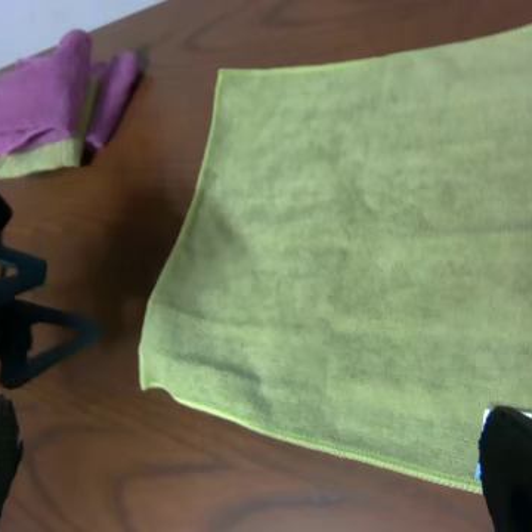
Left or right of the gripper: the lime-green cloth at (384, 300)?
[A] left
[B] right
[B] right
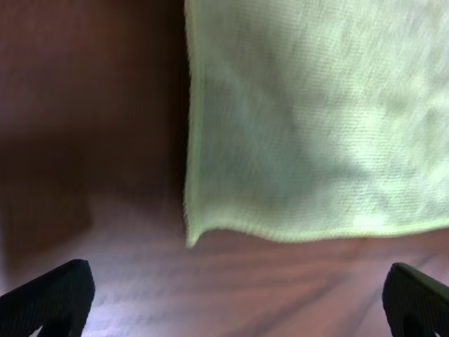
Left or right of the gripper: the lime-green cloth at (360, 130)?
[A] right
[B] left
[A] right
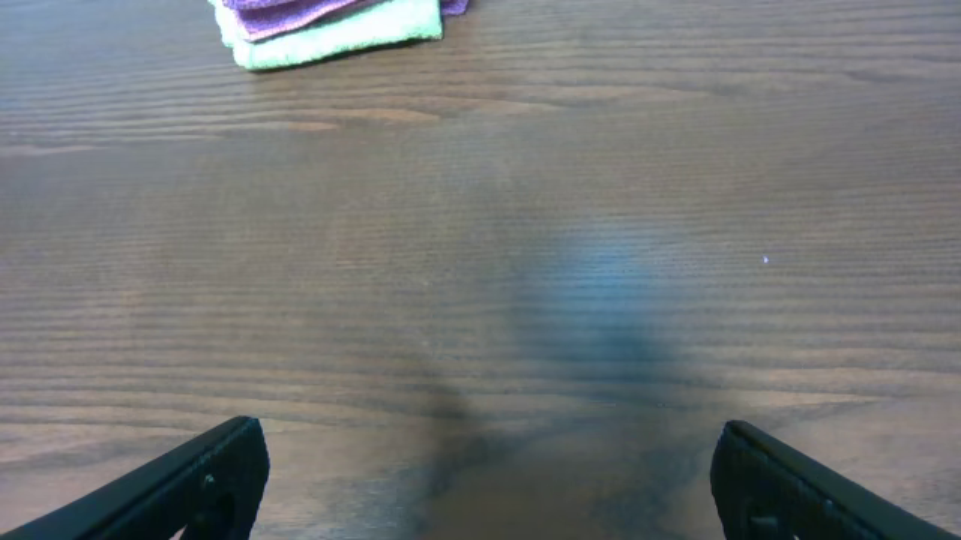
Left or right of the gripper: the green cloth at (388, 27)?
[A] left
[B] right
[A] left
